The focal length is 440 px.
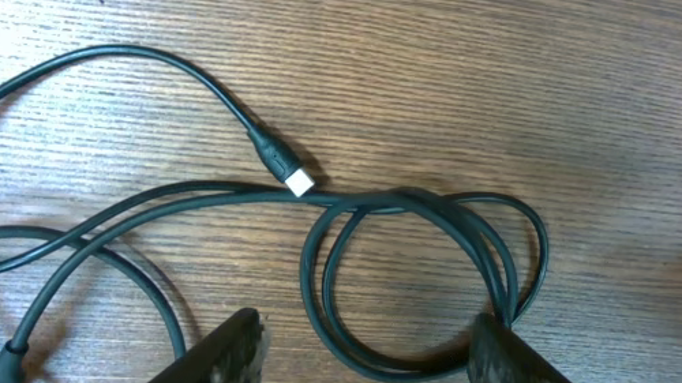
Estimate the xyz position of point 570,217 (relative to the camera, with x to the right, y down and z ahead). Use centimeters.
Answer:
(9.4, 1.1, 17.4)

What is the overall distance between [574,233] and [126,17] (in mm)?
186

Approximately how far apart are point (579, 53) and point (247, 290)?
15.6 cm

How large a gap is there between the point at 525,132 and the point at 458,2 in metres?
0.06

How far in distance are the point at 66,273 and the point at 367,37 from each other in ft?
0.42

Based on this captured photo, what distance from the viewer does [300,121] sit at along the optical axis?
16.2 cm

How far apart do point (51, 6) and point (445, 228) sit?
155mm

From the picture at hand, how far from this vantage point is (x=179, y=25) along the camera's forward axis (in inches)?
6.07

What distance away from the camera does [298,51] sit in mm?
158

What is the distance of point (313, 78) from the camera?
0.16 metres

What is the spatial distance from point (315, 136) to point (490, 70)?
0.07 metres

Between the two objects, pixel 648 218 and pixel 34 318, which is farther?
pixel 648 218

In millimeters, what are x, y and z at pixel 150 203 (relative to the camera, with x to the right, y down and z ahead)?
(-68, 4, 165)

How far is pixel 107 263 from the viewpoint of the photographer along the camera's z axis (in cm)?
16.7

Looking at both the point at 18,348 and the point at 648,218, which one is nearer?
the point at 18,348

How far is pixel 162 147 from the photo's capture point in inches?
6.33

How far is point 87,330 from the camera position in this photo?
17.0 centimetres

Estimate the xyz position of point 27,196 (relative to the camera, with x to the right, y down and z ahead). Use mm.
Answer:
(-109, 2, 161)

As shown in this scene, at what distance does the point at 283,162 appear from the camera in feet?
0.50

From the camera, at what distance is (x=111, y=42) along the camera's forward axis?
6.07 inches
